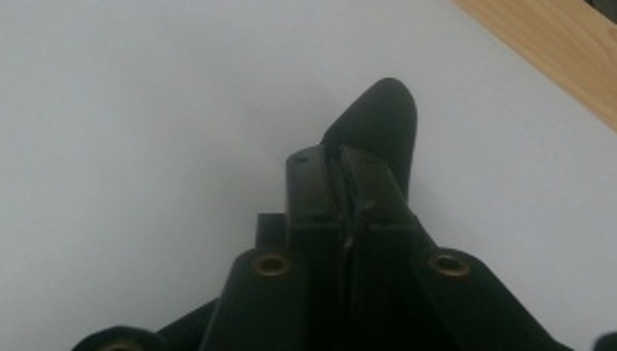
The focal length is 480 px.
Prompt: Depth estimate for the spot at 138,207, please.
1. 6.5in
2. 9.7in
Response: 1

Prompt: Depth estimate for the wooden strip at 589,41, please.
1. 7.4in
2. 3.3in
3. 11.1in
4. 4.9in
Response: 3

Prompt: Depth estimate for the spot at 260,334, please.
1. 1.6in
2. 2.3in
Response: 2

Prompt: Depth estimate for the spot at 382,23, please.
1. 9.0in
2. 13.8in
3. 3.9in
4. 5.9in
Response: 1

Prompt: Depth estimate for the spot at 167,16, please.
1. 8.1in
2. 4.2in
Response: 1

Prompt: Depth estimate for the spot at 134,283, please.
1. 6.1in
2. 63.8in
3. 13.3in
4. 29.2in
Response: 1

